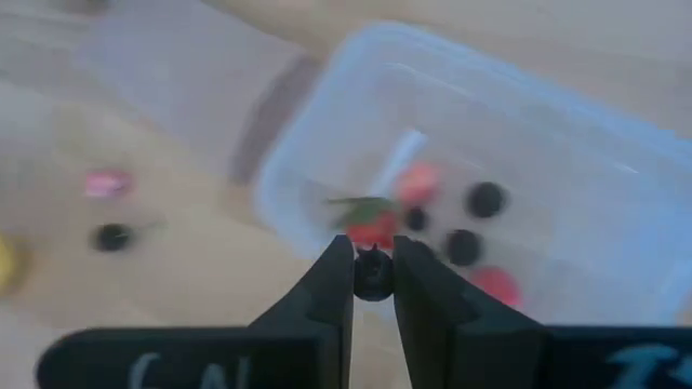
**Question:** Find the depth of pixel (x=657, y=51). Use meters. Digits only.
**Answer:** 0.221

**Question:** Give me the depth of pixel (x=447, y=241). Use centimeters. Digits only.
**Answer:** 22.9

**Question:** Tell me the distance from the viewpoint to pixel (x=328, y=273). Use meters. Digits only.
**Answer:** 0.077

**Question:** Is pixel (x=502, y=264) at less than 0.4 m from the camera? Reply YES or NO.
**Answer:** YES

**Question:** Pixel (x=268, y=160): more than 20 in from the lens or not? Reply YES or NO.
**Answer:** NO

